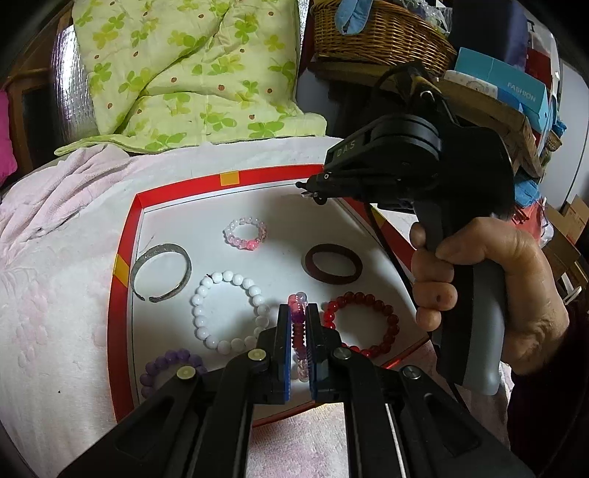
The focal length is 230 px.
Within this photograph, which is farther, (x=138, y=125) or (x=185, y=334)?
(x=138, y=125)

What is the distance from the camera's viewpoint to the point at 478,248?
8.4 centimetres

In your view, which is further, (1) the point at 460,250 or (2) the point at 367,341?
(2) the point at 367,341

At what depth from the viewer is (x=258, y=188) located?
29.1cm

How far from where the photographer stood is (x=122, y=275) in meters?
0.154

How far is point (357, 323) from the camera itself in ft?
0.549

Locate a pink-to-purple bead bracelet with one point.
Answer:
[299,313]

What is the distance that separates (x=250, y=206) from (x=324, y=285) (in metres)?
0.132

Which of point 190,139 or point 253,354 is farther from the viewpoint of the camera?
point 190,139

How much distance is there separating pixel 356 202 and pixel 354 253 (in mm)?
85

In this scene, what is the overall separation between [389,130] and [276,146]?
0.425 metres

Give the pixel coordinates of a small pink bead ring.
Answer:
[244, 234]

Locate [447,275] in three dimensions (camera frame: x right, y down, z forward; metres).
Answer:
(0.082, 0.012, 0.100)

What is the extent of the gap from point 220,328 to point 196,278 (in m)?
0.054

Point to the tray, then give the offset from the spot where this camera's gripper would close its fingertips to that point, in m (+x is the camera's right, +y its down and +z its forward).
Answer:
[123,235], offset (-0.168, -0.051, 0.045)

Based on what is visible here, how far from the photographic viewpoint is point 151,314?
150mm

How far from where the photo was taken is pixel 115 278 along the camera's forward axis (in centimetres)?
14.1

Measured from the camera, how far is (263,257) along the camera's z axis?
0.678 ft

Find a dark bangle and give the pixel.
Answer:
[332,264]

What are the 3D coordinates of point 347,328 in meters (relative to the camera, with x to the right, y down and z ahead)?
(0.041, 0.058, 0.164)

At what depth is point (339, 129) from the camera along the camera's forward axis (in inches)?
37.55

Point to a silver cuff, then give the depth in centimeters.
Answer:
(162, 272), 18.0 centimeters
